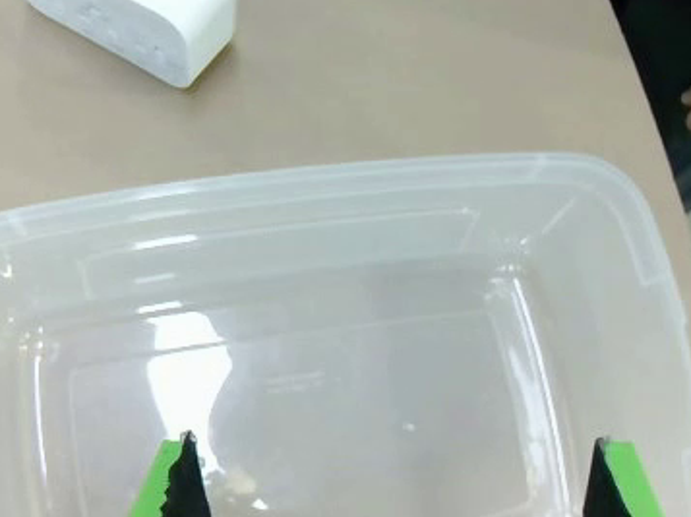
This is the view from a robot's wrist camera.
**Question:** Which is nearer in depth, pixel 8,165 or pixel 587,121?
**Answer:** Pixel 8,165.

**Question:** Work out how far pixel 401,322 is from the camera's viewpoint.
**Answer:** 37.9 centimetres.

**Question:** Relative to the camera, is pixel 380,479 farther off than pixel 688,254?
**Answer:** No.

